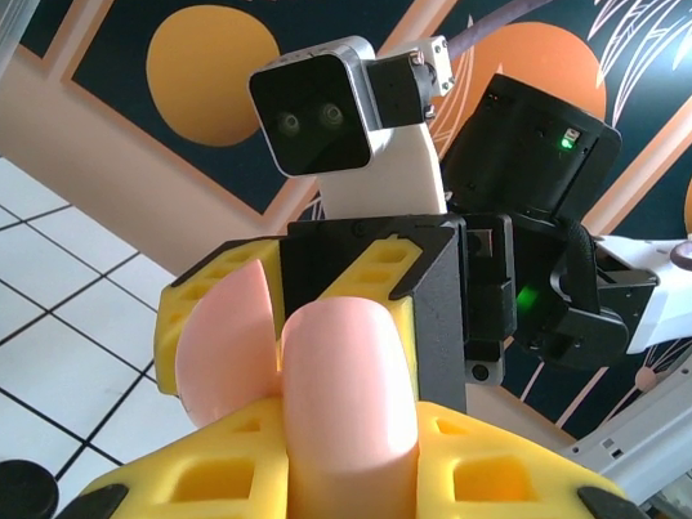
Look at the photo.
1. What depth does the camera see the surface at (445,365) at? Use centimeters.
13.7 cm.
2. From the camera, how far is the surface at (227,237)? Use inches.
27.8 in.
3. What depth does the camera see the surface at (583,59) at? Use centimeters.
61.9 cm.
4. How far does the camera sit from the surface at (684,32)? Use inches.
23.8 in.
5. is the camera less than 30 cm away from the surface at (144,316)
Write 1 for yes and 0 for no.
0
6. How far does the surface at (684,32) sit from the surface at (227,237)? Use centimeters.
63.4 cm.
